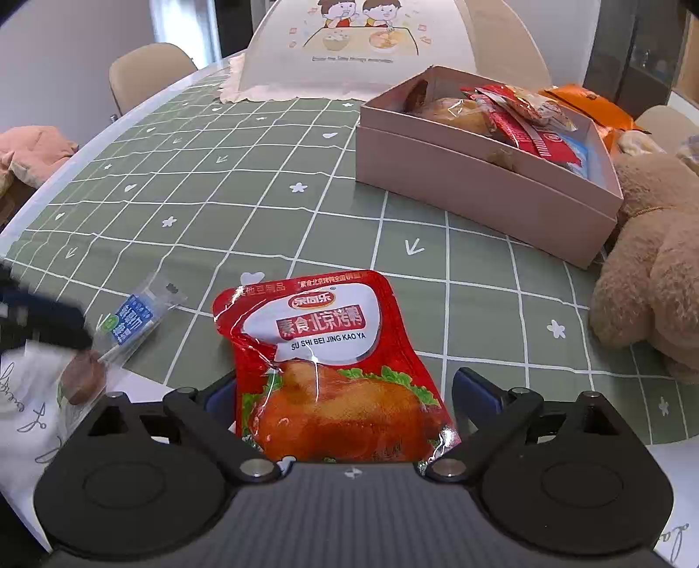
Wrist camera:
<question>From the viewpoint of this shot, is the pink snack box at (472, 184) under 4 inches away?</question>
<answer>nope</answer>
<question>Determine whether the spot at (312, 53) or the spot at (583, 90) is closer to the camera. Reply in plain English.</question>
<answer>For the spot at (312, 53) versus the spot at (583, 90), closer to the camera is the spot at (583, 90).</answer>
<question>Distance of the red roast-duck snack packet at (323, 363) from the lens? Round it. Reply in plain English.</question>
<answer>From the lens, the red roast-duck snack packet at (323, 363) is about 5 inches away.</answer>
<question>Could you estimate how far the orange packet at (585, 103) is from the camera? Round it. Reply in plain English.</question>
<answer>The distance between the camera and the orange packet at (585, 103) comes out to 11 inches.</answer>
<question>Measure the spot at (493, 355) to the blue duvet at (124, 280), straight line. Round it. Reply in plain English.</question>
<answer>I can't find the blue duvet in this picture.</answer>
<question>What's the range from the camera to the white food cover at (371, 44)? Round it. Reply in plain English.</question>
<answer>The white food cover at (371, 44) has a depth from the camera of 14 inches.</answer>
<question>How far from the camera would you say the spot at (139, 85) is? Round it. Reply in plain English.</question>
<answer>The estimated depth of the spot at (139, 85) from the camera is 29 inches.</answer>
